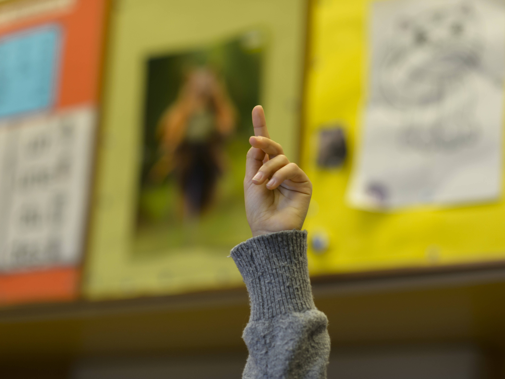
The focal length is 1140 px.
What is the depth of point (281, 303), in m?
1.19
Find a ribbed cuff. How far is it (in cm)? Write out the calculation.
Position in the image: (275, 272)
Endpoints: (268, 234), (283, 312)
Apparent span = sqrt((283 - 268)^2 + (312 - 234)^2) = 79 px
Physical span: about 8.5 cm
Depth = focal length * physical span / apparent span = 1140 * 8.5 / 79 = 122.7 cm
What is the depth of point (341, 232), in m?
1.65
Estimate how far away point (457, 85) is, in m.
1.62
